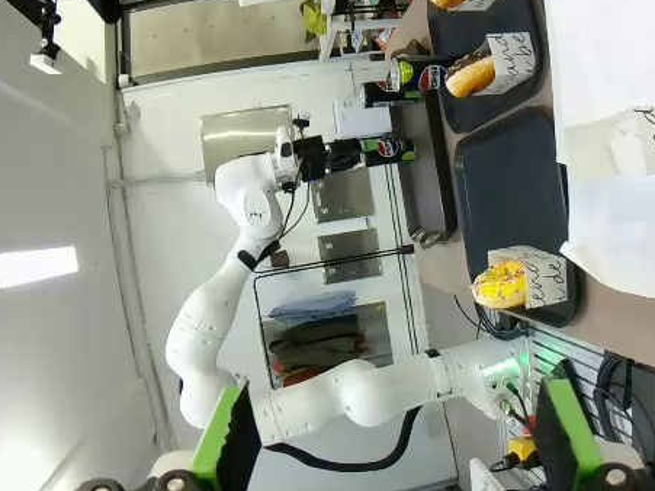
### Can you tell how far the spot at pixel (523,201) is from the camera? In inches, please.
23.6 inches

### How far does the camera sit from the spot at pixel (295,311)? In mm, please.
3805 millimeters

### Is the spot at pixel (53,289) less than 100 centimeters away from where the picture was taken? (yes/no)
no

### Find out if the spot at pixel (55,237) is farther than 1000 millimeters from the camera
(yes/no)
yes

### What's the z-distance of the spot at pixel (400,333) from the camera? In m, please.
3.853 meters

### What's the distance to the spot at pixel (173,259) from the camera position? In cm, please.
372.5 centimeters

